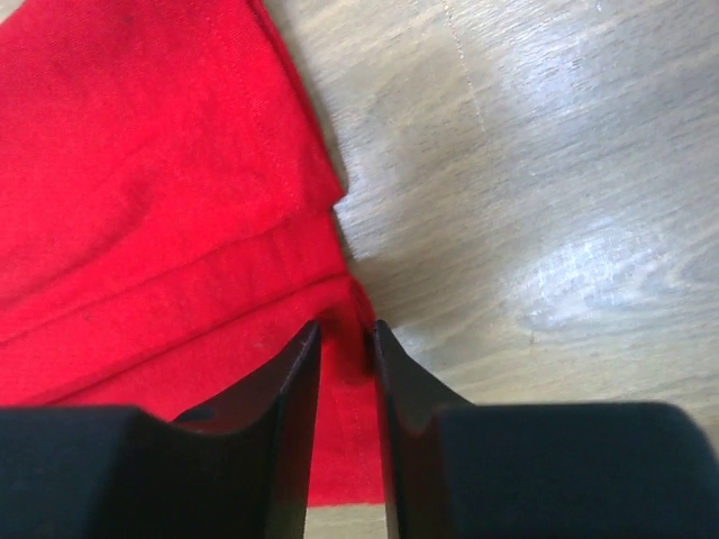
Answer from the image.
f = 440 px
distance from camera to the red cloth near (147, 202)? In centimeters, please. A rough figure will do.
16
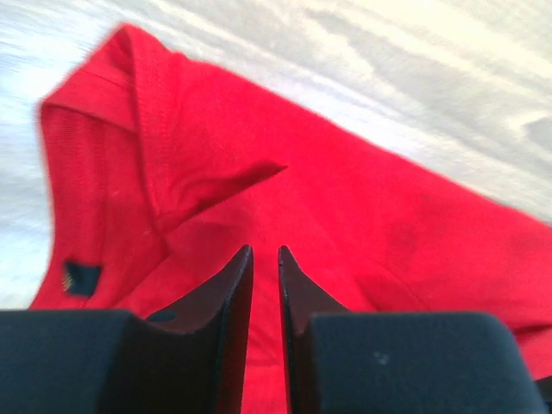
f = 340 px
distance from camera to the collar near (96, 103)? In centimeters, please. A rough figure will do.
15
